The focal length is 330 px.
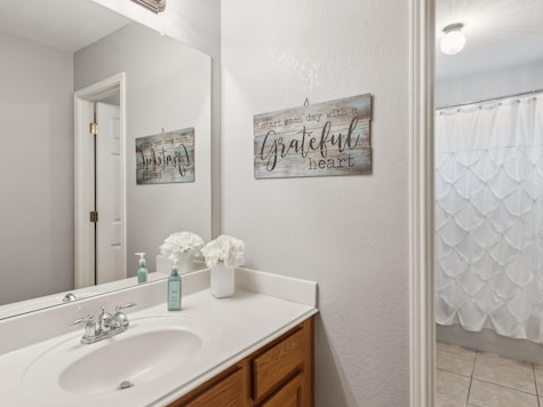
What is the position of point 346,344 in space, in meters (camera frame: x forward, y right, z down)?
(1.31, 0.29, 0.54)

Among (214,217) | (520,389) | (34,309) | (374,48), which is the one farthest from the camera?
(520,389)

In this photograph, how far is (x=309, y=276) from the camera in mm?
1390

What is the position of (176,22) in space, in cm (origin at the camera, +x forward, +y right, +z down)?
(142, -43, -81)

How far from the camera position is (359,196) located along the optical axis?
1.27m

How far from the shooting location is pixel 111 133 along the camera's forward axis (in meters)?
1.24

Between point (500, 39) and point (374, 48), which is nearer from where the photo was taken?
point (374, 48)

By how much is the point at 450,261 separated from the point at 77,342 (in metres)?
2.70

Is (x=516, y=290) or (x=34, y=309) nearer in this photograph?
(x=34, y=309)

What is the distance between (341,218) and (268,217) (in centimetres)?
34

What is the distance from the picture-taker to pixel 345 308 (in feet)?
4.29

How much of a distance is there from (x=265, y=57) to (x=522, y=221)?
2.24 metres

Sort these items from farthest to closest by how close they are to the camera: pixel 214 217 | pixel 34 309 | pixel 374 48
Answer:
pixel 214 217 → pixel 374 48 → pixel 34 309

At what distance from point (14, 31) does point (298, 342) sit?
55.4 inches

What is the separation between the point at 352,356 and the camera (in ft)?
4.26

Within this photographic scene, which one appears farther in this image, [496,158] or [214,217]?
[496,158]

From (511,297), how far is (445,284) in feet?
1.38

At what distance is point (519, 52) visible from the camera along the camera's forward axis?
9.07 ft

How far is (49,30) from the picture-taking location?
1.01 meters

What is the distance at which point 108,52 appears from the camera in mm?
1171

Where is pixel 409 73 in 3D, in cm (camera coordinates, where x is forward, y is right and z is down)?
(115, 47, -44)

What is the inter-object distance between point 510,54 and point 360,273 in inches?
104

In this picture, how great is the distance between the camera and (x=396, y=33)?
118cm
